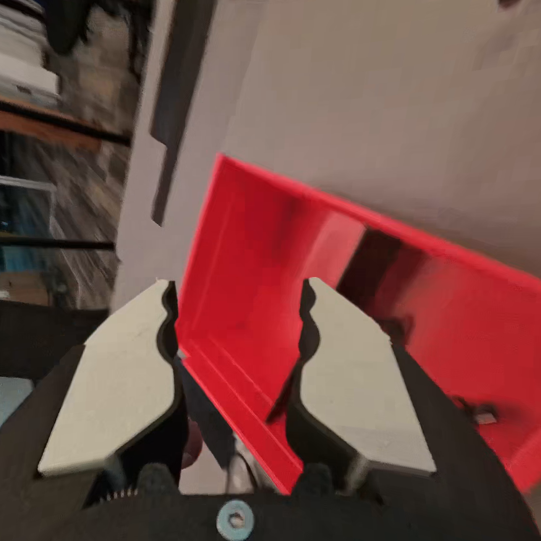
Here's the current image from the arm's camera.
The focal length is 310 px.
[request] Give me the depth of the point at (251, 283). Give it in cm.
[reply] 37.5 cm.
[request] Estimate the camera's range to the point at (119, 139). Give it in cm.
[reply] 184.7 cm.
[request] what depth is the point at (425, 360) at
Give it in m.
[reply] 0.259 m.
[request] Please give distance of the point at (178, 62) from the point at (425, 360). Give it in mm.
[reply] 538 mm.
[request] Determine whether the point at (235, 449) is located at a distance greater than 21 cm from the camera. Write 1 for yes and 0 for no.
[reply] 1
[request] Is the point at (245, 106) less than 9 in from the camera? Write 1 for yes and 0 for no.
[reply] 0
